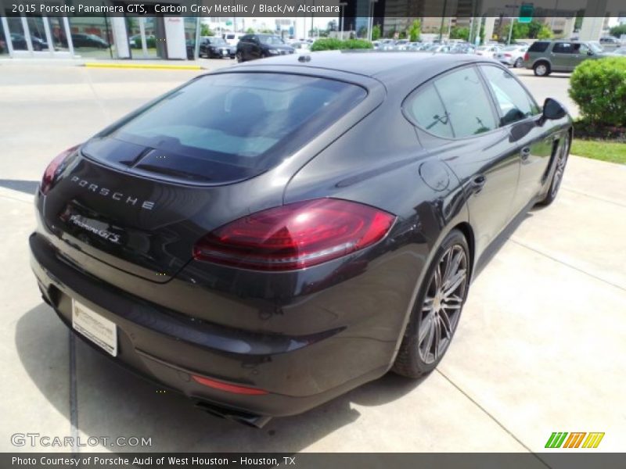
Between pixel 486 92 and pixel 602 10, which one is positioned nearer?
pixel 486 92

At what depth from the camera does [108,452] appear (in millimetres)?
2033

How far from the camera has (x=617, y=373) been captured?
104 inches

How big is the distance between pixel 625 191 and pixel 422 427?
16.2 ft

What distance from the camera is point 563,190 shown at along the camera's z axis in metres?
5.76

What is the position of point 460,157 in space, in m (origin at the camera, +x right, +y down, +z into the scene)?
(0.77, -0.40, 2.55)

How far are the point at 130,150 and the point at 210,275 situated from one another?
0.84 metres

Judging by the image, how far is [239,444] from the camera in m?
2.11

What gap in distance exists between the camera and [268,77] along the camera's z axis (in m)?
2.59

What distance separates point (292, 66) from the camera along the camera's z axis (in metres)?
2.69

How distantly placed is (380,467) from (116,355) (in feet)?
3.87

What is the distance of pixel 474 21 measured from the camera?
1901 inches

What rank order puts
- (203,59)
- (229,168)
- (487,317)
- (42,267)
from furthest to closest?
(203,59) > (487,317) > (42,267) > (229,168)

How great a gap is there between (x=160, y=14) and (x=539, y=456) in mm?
25142

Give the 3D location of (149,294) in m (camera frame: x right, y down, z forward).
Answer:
(-0.61, 0.22, 1.82)

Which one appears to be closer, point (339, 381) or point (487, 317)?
point (339, 381)

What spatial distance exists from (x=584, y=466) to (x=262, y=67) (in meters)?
2.50

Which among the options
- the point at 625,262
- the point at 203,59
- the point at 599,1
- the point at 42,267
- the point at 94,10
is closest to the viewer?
the point at 42,267

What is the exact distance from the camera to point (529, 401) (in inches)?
94.9

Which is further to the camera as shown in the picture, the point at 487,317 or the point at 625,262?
the point at 625,262

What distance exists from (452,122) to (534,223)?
2476 millimetres

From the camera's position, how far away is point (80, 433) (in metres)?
2.11

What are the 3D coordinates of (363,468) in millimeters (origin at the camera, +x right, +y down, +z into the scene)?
(207, 963, 2010)
